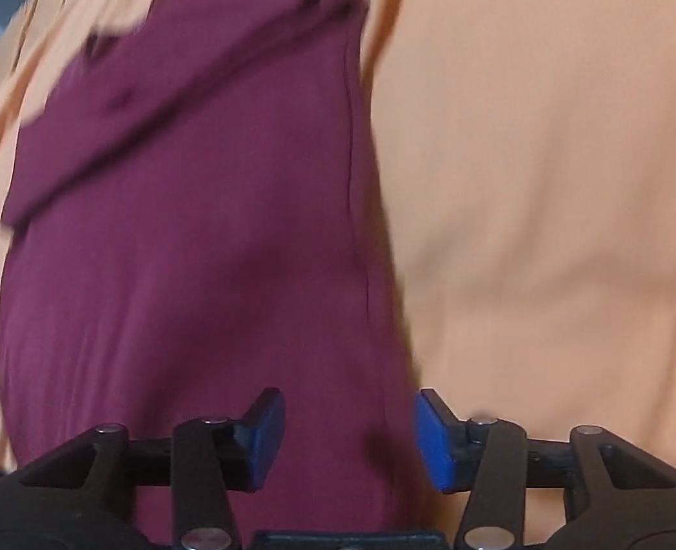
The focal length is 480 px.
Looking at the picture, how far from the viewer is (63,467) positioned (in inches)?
2.91

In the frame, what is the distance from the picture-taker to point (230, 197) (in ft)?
0.828

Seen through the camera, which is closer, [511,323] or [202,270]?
[511,323]

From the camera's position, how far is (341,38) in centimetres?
24.3

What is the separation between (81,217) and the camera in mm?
337

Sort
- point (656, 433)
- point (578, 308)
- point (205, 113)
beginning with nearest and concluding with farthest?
point (656, 433), point (578, 308), point (205, 113)

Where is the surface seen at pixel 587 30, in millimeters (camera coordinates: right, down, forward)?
(106, -106, 170)

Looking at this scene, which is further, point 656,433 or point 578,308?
point 578,308

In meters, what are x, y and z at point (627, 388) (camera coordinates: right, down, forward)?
(0.106, 0.041, 0.151)

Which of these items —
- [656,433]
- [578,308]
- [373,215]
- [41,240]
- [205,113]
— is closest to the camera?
[656,433]

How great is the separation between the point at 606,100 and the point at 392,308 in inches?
5.02

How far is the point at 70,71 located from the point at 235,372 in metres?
0.416

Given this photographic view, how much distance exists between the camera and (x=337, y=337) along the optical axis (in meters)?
0.212

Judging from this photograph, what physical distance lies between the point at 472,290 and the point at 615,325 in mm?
60

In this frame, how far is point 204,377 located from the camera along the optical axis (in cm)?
22.9

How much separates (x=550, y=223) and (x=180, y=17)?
338 mm

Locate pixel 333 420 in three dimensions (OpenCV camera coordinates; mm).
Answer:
(-2, 62, 201)

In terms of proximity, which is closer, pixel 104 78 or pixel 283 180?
pixel 283 180

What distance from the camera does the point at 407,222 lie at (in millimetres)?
210

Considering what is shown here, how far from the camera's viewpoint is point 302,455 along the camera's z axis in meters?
0.200

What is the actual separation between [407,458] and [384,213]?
0.106 meters

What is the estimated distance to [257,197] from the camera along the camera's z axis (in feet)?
0.793
